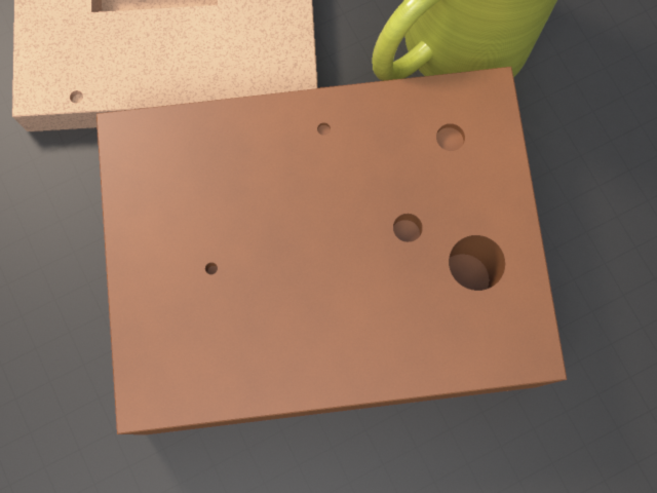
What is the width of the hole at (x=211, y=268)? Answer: 6 mm
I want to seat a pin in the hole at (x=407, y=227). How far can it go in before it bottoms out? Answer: 12 mm
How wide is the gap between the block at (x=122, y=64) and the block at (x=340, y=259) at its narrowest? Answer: 10 mm
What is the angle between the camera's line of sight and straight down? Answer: 12°
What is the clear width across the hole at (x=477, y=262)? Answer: 25 mm
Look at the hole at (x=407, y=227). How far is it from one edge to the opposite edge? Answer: 13 mm
